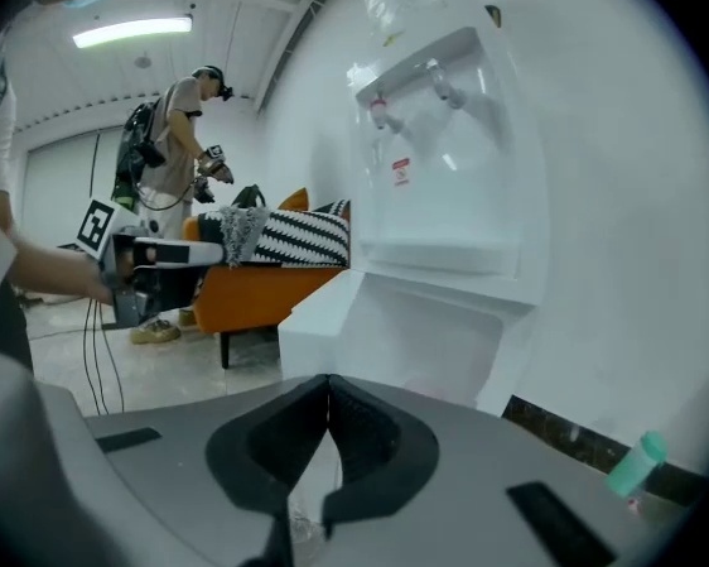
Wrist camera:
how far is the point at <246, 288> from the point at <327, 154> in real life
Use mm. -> roughly 902 mm
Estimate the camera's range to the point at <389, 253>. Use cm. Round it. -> roughly 27 cm
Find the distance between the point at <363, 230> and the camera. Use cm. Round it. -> roughly 34 cm
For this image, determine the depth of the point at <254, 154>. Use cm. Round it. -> roughly 221 cm
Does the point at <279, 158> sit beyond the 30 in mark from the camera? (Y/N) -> Y
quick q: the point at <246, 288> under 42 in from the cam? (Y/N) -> Y
